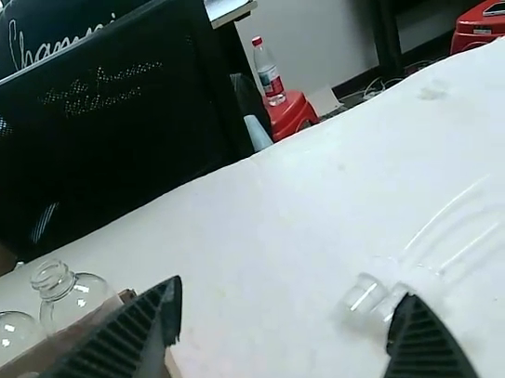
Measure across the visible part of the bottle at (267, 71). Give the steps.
Actual size ≈ 24.9 cm
Edge pixels: (255, 37), (279, 104)
Apparent size = √((279 − 255)² + (104 − 37)²) = 71 px
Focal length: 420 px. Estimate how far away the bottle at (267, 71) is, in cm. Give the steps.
Depth = focal length × actual size ÷ apparent size = 420 × 24.9 ÷ 71 = 147.3 cm
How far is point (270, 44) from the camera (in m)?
2.10
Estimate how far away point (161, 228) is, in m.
0.46
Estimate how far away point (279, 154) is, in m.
0.47
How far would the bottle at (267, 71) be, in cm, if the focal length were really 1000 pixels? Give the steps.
Depth = focal length × actual size ÷ apparent size = 1000 × 24.9 ÷ 71 = 350.7 cm
